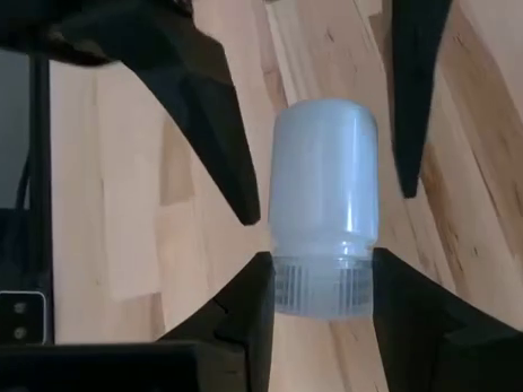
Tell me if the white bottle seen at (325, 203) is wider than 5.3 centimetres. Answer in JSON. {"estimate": false}
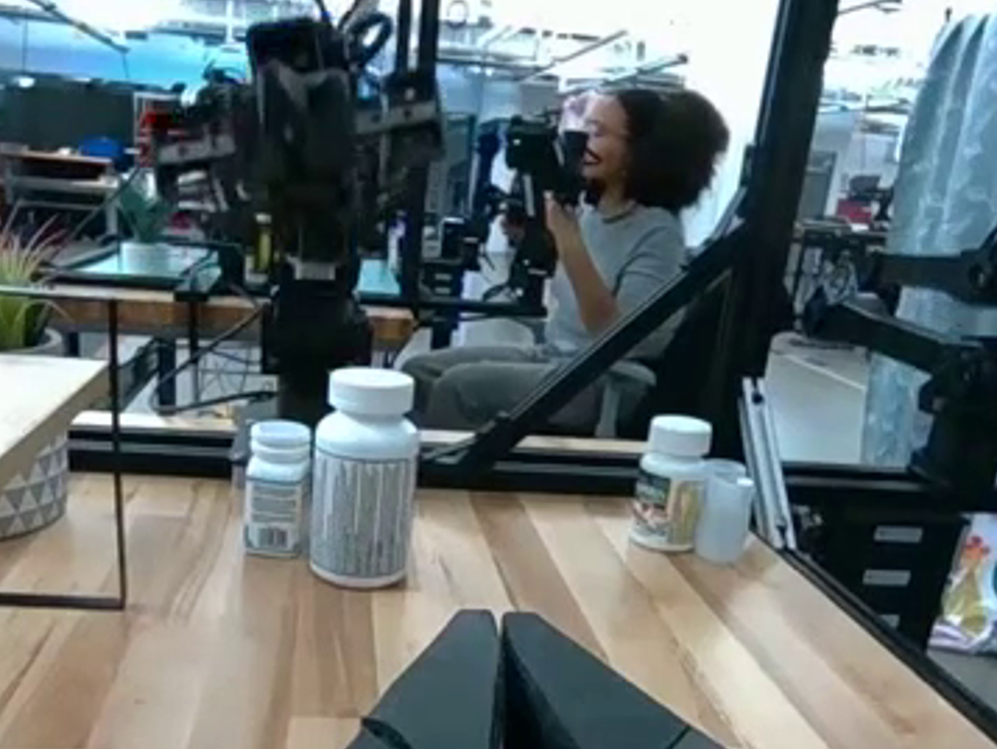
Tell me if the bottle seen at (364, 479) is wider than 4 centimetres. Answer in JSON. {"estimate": true}
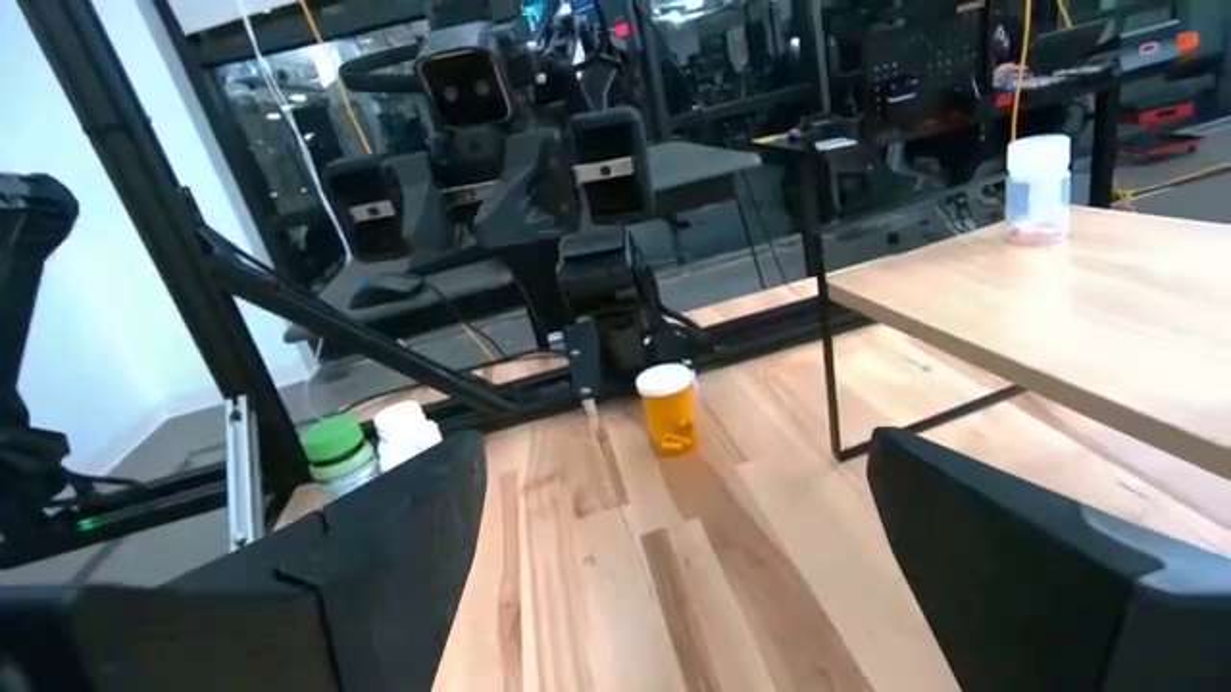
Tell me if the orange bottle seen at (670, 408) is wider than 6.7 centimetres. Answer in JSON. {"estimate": false}
